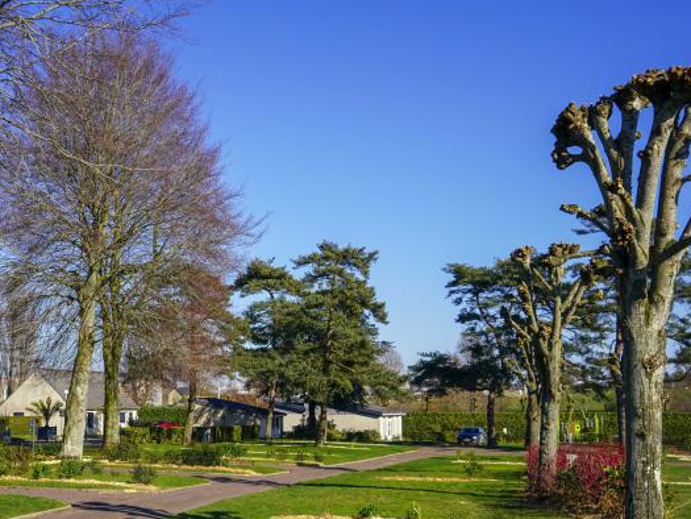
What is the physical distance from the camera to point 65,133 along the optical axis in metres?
15.5

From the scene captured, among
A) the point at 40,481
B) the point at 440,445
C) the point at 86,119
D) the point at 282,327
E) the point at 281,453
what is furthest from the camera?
the point at 440,445

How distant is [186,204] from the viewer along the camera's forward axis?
25218 millimetres

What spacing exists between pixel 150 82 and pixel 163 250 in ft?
20.1

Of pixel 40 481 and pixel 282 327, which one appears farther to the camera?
pixel 282 327

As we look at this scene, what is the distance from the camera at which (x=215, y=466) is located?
27754 mm

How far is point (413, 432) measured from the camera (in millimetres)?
69819

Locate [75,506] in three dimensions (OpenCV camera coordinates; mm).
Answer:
(-5543, 5080, 15824)

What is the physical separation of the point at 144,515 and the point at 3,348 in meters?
11.4

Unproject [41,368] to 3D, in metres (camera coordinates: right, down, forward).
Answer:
(-10.28, 3.66, 26.16)

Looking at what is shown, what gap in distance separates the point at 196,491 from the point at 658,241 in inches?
527

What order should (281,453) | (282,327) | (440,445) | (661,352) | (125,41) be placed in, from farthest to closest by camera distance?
(440,445) > (282,327) > (281,453) > (125,41) > (661,352)

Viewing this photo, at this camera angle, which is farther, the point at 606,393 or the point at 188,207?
the point at 606,393

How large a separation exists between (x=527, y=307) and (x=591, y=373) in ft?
97.4

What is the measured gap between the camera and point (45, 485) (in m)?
19.2

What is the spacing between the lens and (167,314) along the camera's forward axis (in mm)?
25374

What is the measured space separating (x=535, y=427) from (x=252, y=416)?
1380 inches

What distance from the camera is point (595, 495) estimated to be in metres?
15.8

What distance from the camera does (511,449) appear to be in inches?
2144

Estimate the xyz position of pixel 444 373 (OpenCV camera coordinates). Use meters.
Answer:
(6.93, 8.10, 57.51)

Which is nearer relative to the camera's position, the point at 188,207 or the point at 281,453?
the point at 188,207

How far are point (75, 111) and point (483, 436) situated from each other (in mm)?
55545

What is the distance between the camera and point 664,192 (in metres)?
11.5
